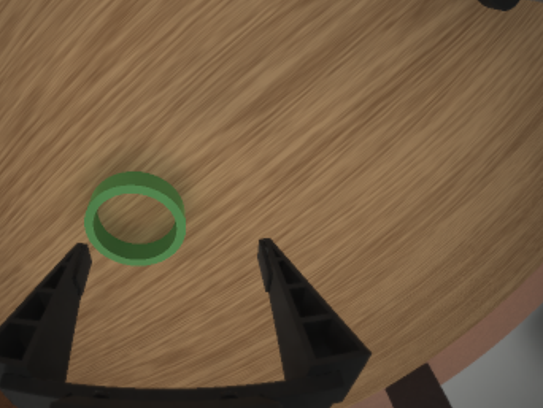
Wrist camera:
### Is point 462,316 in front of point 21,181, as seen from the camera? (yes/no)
no

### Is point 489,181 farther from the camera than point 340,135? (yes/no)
yes

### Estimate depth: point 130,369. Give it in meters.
About 0.470 m.

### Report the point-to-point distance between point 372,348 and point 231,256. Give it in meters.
About 0.366 m, straight-line.

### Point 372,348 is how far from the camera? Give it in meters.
About 0.586 m from the camera.

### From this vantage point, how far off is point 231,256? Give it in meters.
Somewhere near 0.378 m.

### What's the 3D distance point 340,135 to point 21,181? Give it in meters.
I get 0.304 m.

